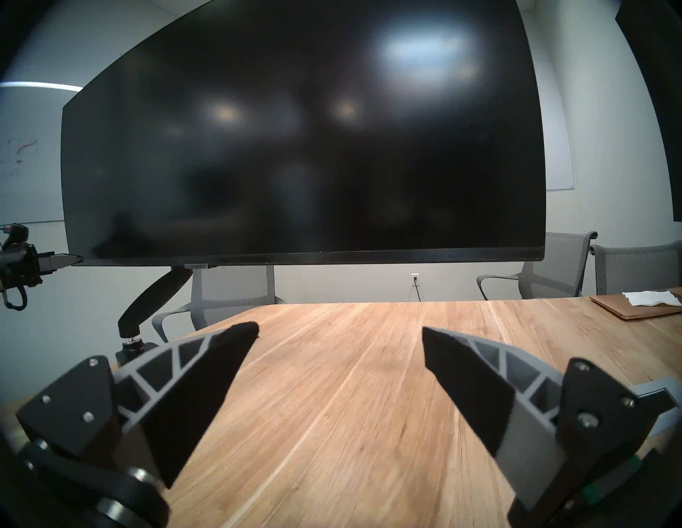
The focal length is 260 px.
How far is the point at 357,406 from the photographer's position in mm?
336

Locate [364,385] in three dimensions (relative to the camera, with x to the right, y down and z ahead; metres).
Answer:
(0.042, 0.195, 0.387)

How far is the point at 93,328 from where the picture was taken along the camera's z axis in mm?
1666

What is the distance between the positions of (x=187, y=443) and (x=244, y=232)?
0.277 meters

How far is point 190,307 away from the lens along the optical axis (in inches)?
52.12

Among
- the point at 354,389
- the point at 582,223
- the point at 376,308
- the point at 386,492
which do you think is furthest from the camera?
the point at 582,223

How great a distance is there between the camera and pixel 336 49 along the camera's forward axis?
25.2 centimetres

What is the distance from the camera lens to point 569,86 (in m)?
1.638

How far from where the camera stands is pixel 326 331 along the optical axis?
2.078 feet

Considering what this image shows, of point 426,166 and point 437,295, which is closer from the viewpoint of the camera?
point 426,166

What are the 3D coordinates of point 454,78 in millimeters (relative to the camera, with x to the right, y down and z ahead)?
(110, -170, 220)

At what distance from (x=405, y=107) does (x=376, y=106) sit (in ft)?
0.095

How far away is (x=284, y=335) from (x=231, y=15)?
2.044 feet

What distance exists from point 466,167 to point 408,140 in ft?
0.199

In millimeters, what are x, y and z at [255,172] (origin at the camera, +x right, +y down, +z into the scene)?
(-96, -103, 300)

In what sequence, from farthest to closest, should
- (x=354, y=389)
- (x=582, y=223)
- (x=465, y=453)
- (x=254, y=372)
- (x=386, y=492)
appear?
(x=582, y=223), (x=254, y=372), (x=354, y=389), (x=465, y=453), (x=386, y=492)

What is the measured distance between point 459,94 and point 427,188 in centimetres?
9.3

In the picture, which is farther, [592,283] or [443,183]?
[592,283]

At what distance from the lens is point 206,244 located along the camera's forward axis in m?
0.341

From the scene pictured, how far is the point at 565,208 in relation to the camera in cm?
191.1

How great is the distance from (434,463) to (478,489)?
51mm

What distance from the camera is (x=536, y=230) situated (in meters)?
0.213

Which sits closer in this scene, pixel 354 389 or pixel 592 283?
pixel 354 389
